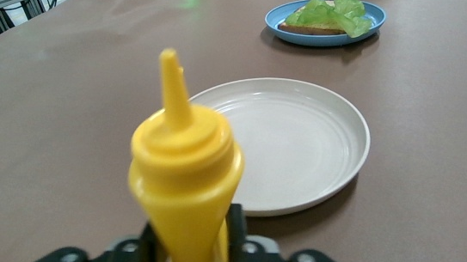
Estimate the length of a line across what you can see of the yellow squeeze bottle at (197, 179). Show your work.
Physical size ~ 3.9 cm
Edge pixels: (129, 173), (237, 183)
Size in the image = sqrt((237 - 129)**2 + (183 - 173)**2) = 108 px
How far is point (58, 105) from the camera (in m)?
0.462
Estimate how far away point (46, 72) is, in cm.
56.2
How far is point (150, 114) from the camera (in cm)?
41.6
